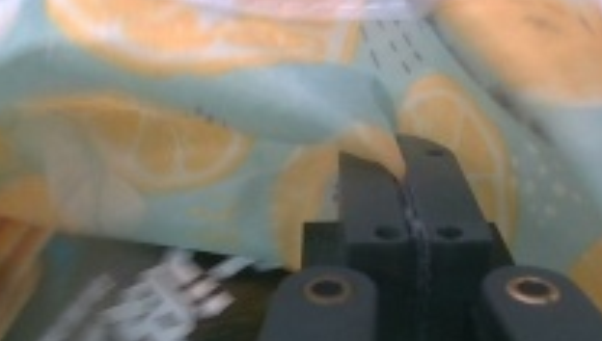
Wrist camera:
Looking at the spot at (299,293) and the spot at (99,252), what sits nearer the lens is the spot at (299,293).
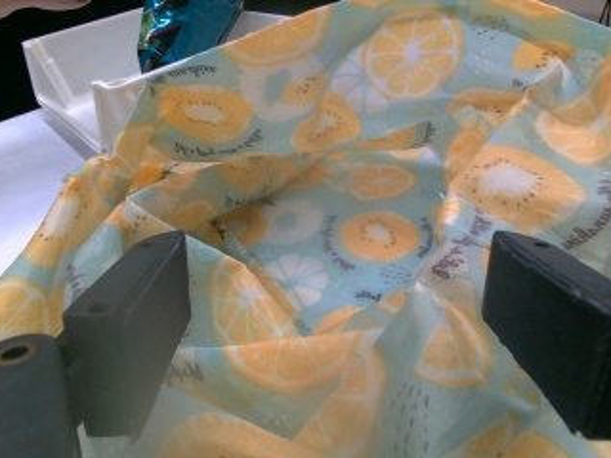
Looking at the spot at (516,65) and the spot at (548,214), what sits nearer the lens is the spot at (548,214).
